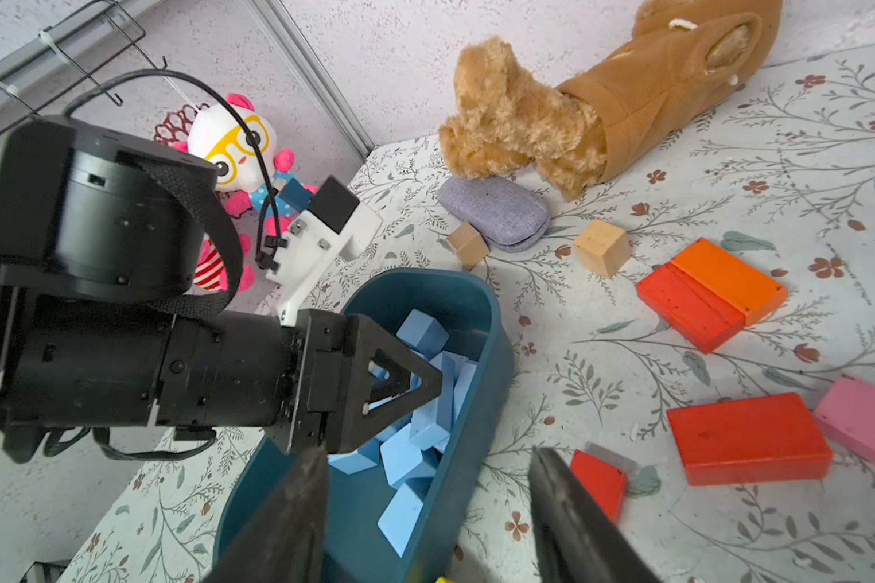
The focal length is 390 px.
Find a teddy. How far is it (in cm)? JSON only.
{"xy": [580, 127], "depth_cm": 32.4}
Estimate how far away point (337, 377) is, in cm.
19.5
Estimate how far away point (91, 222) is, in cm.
14.0
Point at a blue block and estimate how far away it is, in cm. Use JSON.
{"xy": [408, 464], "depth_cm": 26.8}
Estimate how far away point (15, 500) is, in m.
0.458
